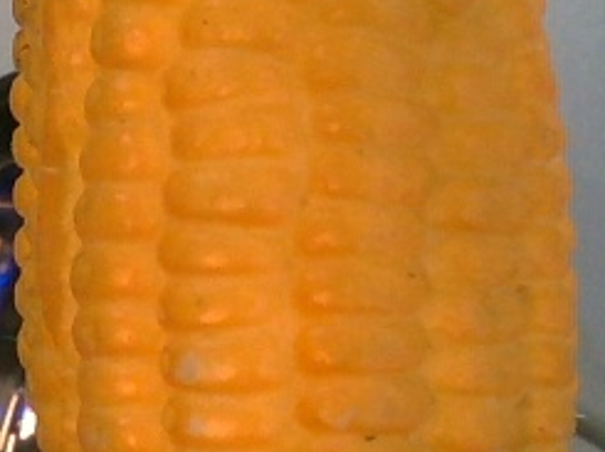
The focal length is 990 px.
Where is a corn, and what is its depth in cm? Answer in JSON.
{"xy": [297, 265], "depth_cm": 6.6}
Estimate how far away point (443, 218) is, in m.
0.069
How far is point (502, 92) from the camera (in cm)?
7.2
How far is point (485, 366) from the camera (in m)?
0.069
